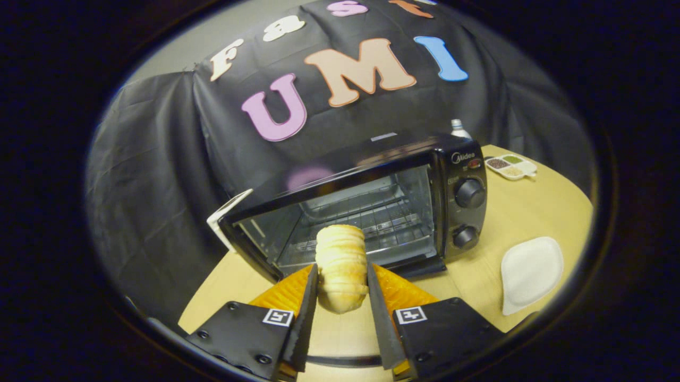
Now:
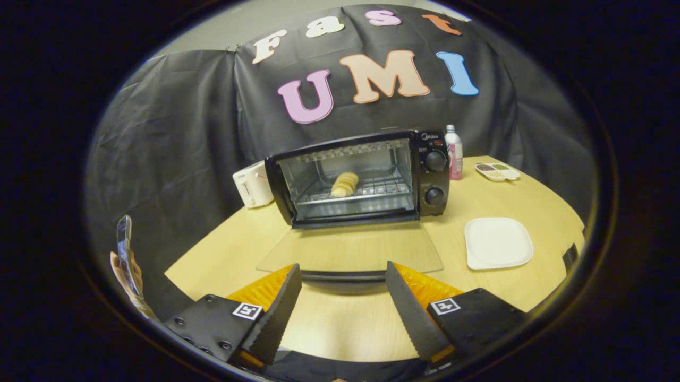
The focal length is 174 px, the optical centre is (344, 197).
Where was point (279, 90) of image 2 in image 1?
[243, 106]
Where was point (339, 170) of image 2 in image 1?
[328, 202]
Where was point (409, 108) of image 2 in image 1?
[397, 104]
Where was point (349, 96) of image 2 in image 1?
[324, 100]
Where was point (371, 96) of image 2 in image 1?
[349, 96]
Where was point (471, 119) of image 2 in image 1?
[466, 106]
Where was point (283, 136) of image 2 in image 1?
[258, 159]
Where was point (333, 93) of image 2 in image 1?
[305, 100]
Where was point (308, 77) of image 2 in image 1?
[272, 86]
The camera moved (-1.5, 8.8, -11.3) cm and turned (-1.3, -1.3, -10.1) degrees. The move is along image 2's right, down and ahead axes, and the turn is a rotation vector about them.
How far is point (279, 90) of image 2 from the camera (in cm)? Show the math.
Match in image 1: (243, 106)
Lens distortion: too large to triangulate
Depth by eye ≈ 69.6 cm
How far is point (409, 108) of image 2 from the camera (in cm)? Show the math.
Match in image 1: (397, 104)
Lens distortion: too large to triangulate
Depth by eye ≈ 61.9 cm
